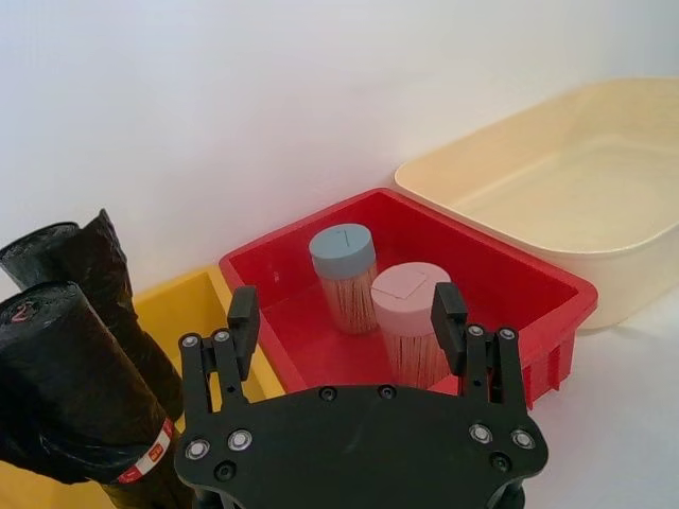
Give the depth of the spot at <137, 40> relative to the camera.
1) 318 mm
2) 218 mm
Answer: 1) 318 mm
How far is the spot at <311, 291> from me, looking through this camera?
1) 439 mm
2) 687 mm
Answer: 1) 439 mm
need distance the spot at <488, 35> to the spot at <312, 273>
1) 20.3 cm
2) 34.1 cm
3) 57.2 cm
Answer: 2) 34.1 cm
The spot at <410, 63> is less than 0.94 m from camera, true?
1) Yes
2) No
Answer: 1) Yes
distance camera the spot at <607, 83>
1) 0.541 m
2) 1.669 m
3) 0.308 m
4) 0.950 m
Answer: 1) 0.541 m
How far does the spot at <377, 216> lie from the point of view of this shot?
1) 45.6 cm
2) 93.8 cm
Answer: 1) 45.6 cm
